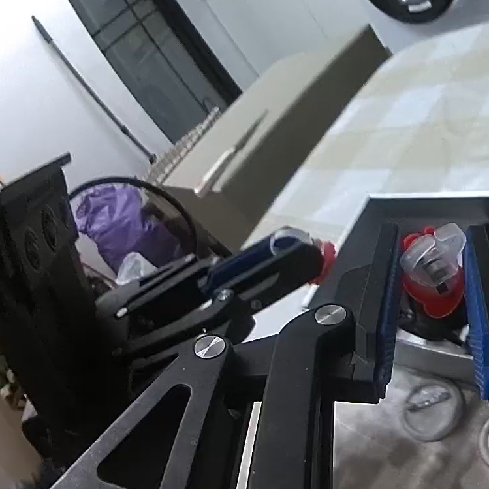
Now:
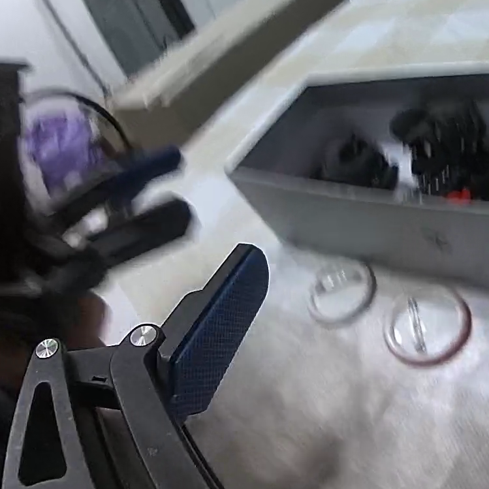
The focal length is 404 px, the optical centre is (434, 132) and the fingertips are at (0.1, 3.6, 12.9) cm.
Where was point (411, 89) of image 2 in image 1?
[480, 204]
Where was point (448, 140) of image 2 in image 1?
out of view
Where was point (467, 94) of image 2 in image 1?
out of view
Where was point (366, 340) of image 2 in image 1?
[461, 454]
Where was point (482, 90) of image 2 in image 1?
out of view
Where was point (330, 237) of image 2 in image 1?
[418, 363]
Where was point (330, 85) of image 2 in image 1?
[395, 199]
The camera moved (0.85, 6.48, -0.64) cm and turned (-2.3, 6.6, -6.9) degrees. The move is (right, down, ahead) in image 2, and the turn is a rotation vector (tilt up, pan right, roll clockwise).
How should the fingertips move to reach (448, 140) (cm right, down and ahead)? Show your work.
Match in image 1: out of view, so can't triangulate
Depth by eye ~ 21.6 cm
Right of the camera = (x - centre x) * depth / focal length = (448 - 434) * 21.6 / 404 = 0.7 cm
Down from the camera = (y - centre y) * depth / focal length = (140 - 132) * 21.6 / 404 = 0.4 cm
From the fingertips = (right, down, depth) - fingertips = (0.7, 0.4, 21.6) - (0.1, 3.6, 12.9) = (0.6, -3.2, 8.7) cm
Between the fingers? no
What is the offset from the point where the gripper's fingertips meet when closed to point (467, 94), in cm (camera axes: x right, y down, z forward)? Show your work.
Match in image 1: out of view, so can't triangulate
Depth by eye ~ 23.6 cm
Right of the camera = (x - centre x) * depth / focal length = (467 - 434) * 23.6 / 404 = 1.9 cm
Down from the camera = (y - centre y) * depth / focal length = (94 - 132) * 23.6 / 404 = -2.2 cm
From the fingertips = (right, down, depth) - fingertips = (1.9, -2.2, 23.6) - (0.1, 3.6, 12.9) = (1.8, -5.8, 10.7) cm
Between the fingers? no
